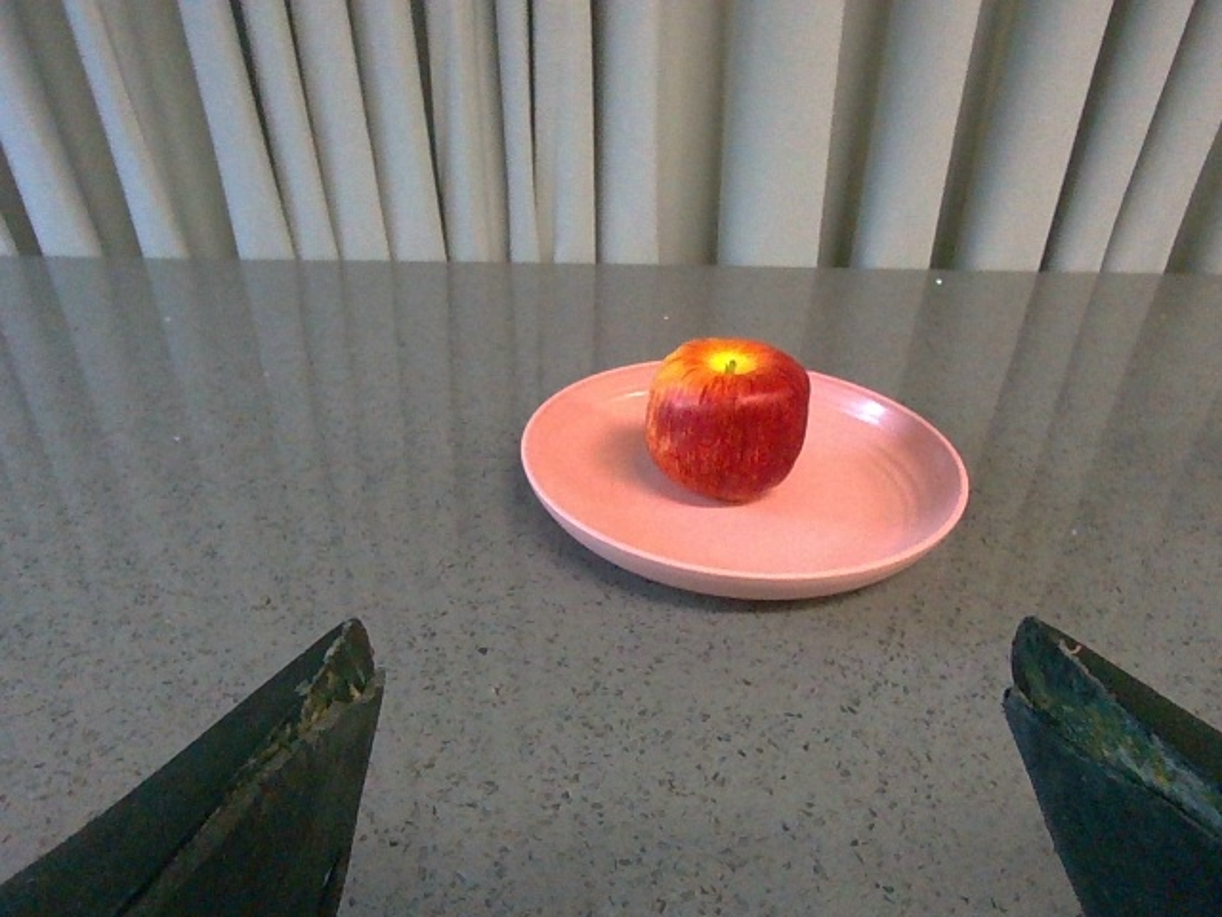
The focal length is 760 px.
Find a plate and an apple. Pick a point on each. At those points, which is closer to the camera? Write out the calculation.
Plate: pixel (869, 501), depth ≈ 34.5 cm
Apple: pixel (726, 419), depth ≈ 30.7 cm
Compare the depths: 30.7 < 34.5
Closer: apple
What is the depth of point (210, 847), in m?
0.065
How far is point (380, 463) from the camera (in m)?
0.383
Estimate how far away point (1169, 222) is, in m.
0.708
